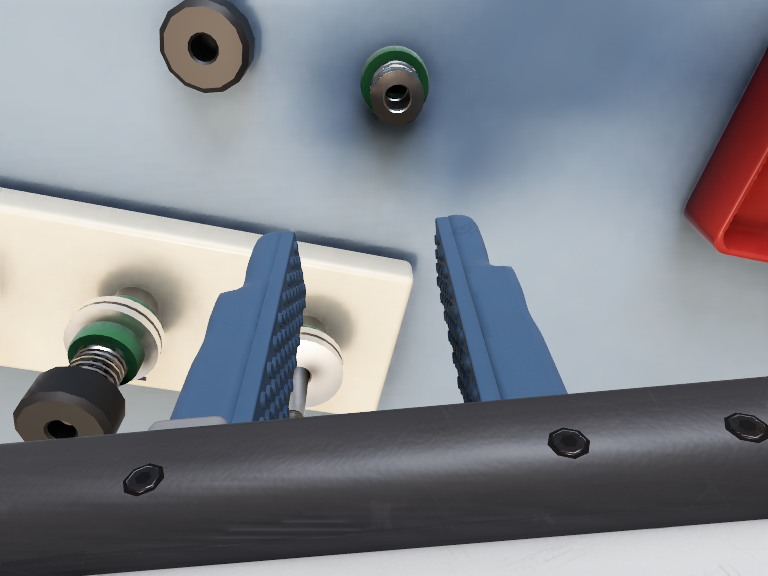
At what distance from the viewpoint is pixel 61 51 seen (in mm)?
214

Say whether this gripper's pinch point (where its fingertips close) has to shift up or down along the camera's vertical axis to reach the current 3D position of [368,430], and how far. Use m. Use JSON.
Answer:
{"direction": "down", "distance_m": 0.026}

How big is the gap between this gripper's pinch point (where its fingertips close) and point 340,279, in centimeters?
8.1

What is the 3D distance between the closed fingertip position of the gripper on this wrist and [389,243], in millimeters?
95

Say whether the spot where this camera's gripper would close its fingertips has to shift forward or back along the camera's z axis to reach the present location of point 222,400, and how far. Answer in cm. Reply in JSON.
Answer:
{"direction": "back", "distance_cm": 6.3}

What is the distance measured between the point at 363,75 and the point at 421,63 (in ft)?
0.069

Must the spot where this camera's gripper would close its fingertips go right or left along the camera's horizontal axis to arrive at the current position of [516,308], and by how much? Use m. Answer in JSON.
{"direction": "right", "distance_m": 0.030}

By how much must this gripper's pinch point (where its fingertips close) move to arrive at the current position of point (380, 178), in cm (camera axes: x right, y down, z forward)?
(0.3, -3.6, 7.9)

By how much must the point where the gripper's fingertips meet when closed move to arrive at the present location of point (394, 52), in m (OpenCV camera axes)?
(0.008, -0.074, 0.046)

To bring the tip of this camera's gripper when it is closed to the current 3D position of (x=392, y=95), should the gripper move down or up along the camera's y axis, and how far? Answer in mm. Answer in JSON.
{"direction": "up", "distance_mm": 62}

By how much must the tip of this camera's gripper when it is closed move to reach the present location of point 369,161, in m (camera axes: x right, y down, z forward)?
(-0.002, -0.042, 0.075)

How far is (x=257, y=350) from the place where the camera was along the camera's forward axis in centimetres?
11.4

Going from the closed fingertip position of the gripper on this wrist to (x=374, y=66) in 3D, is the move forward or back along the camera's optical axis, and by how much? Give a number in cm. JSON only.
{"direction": "forward", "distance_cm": 4.8}

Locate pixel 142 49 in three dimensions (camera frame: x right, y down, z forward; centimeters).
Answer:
(-8.6, -8.5, 21.4)

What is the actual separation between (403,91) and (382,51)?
0.017 metres

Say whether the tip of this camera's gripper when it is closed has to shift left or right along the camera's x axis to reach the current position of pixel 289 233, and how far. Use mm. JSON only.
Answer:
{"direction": "left", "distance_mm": 21}

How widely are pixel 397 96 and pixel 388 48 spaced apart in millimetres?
17

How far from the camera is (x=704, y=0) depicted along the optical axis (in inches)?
8.33

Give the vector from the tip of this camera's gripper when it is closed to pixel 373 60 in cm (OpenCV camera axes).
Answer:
(0.1, -7.1, 4.7)

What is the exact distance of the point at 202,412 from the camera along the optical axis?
99mm
